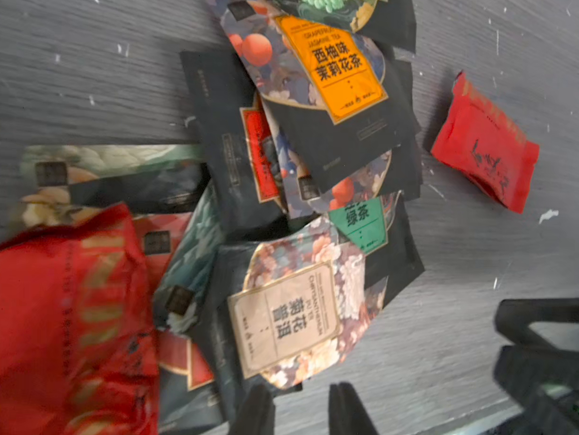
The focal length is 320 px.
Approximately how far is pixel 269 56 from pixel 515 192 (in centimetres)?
21.4

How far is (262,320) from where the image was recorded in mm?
121

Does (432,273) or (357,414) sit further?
(432,273)

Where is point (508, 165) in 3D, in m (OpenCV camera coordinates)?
(0.160, -0.035, 0.230)

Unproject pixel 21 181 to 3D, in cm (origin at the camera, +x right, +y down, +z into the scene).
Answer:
(-9.5, -1.2, 11.4)

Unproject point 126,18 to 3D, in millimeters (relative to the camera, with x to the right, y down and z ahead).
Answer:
(-64, -73, 127)

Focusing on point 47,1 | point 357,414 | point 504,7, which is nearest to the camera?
point 357,414

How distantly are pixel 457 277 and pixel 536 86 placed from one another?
0.169 m

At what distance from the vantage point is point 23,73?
113 millimetres

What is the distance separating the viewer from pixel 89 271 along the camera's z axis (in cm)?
8.9

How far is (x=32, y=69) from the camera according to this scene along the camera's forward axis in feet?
0.376

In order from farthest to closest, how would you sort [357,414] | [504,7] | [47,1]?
[504,7], [47,1], [357,414]

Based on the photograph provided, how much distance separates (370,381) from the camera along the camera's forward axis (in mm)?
195

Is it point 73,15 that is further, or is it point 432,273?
point 432,273

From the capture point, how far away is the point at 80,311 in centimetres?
8.8

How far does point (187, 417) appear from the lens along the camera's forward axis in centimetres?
12.5

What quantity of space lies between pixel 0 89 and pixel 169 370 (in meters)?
0.110

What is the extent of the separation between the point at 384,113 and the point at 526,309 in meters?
0.108

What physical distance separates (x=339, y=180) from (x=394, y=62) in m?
0.078

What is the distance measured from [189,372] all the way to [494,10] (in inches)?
11.67

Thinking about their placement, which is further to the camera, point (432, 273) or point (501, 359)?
point (432, 273)

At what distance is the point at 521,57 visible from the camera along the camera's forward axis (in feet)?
0.824

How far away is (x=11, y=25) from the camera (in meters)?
0.111
